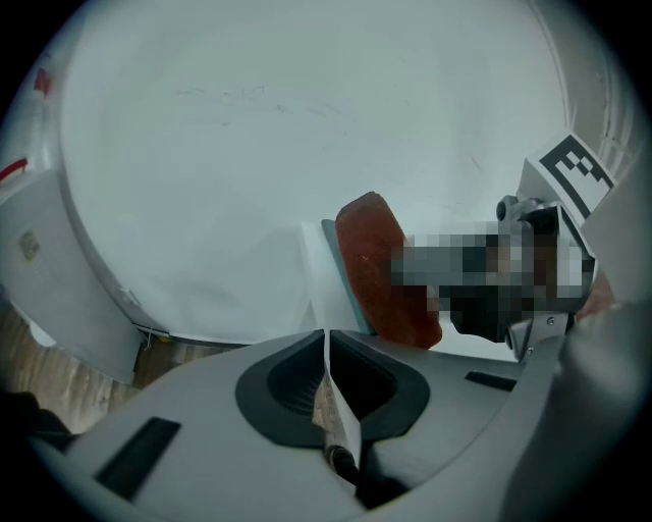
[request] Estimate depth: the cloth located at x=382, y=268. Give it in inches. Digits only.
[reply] 4.8
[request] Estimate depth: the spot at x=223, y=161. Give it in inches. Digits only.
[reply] 8.3
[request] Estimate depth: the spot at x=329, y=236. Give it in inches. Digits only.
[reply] 10.3
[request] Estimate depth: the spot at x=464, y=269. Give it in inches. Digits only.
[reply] 3.1
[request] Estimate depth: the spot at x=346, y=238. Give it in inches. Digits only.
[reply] 5.2
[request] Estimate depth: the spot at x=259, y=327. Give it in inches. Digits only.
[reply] 21.8
